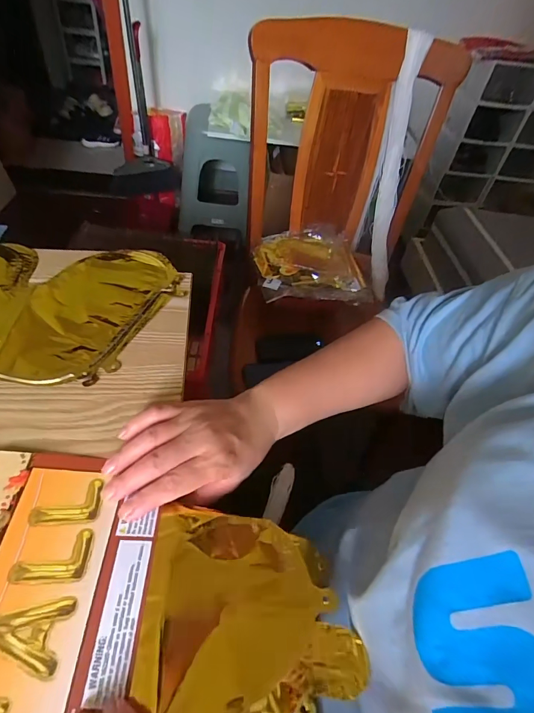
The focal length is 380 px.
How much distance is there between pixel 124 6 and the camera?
1263 millimetres

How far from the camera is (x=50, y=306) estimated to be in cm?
42.3

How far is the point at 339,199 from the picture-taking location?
1063mm

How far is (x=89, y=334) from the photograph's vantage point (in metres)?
0.40

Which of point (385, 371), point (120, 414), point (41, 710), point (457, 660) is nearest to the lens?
point (457, 660)

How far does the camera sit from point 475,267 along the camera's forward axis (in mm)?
1719

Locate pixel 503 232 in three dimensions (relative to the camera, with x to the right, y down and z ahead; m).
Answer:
(1.132, -0.601, 1.872)

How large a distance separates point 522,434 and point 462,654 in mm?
116

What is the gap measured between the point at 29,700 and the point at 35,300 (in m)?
0.36

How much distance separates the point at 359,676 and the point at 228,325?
0.85 m

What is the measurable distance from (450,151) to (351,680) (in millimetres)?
2378

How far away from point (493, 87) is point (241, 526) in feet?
8.24

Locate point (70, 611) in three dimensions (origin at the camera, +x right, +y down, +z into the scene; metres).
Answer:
(-0.130, 0.167, 0.250)

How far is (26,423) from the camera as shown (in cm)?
33.6

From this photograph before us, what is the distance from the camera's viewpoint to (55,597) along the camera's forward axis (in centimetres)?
25.5

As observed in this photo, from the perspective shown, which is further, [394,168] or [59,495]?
[394,168]

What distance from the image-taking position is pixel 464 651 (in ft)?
0.62

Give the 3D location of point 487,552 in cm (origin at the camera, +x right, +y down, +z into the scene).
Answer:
(11.0, 9.8, 19.7)

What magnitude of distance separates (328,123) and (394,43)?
8.39 inches

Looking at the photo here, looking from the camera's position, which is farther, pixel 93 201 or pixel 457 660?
pixel 93 201

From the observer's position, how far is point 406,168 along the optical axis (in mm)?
999

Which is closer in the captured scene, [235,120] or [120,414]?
[120,414]

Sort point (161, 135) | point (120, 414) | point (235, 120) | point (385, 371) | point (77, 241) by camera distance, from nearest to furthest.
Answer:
1. point (120, 414)
2. point (385, 371)
3. point (77, 241)
4. point (235, 120)
5. point (161, 135)
